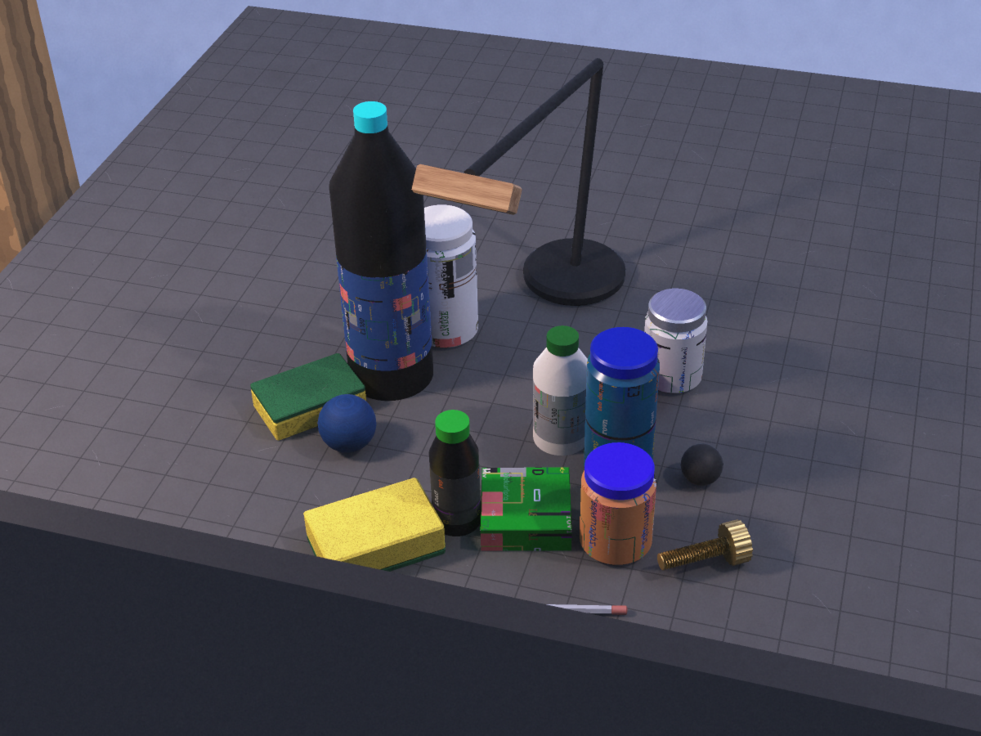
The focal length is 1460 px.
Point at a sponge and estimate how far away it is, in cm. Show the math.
Pixel: (303, 394)
Endpoints: (259, 413), (357, 377)
Span in the image = sqrt((357 - 259)**2 + (413 - 377)**2) = 104 px
Physical span ~ 10.4 cm
Distance = focal length * physical span / span in the image = 1460 * 10.4 / 104 = 146.0 cm
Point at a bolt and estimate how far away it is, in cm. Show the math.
Pixel: (725, 545)
Endpoints: (658, 561), (750, 538)
Span in the image = sqrt((750 - 658)**2 + (561 - 538)**2) = 95 px
Physical span ~ 8.3 cm
Distance = focal length * physical span / span in the image = 1460 * 8.3 / 95 = 127.6 cm
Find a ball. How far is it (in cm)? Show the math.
Pixel: (701, 464)
Endpoints: (687, 449), (716, 478)
Span in the image = sqrt((716 - 687)**2 + (478 - 449)**2) = 41 px
Physical span ~ 3.8 cm
Distance = focal length * physical span / span in the image = 1460 * 3.8 / 41 = 135.3 cm
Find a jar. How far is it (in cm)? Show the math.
Pixel: (678, 338)
Endpoints: (675, 289), (675, 392)
Span in the image = 392 - 289 = 103 px
Physical span ~ 10.5 cm
Distance = focal length * physical span / span in the image = 1460 * 10.5 / 103 = 148.8 cm
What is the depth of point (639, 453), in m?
1.273
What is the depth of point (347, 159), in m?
1.336
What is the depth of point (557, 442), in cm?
140.5
